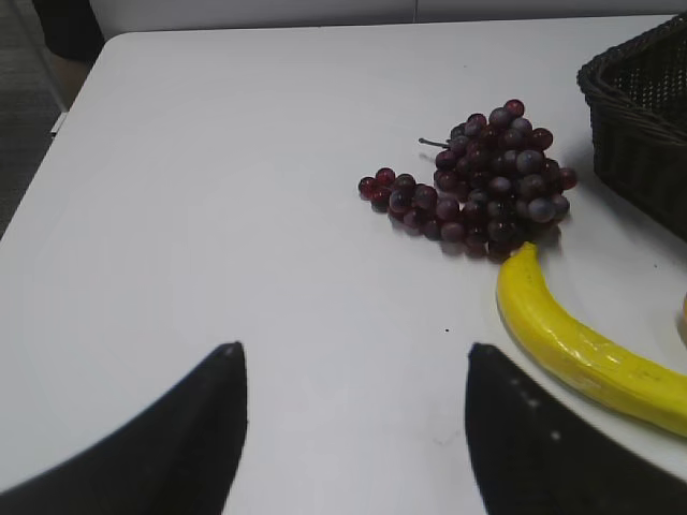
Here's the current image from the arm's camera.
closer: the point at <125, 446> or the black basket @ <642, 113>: point at <125, 446>
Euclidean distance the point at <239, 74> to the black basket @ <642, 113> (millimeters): 437
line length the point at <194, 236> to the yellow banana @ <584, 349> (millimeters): 322
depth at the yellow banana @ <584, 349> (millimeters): 343
